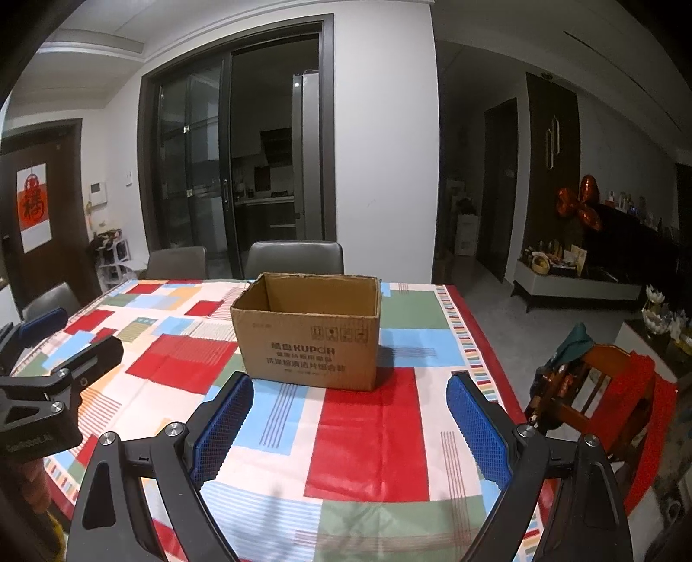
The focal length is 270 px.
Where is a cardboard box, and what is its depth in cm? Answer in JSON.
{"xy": [311, 330], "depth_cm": 38.4}
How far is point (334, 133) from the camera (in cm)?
130.2
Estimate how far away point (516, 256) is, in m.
2.331
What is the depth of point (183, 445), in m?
0.065
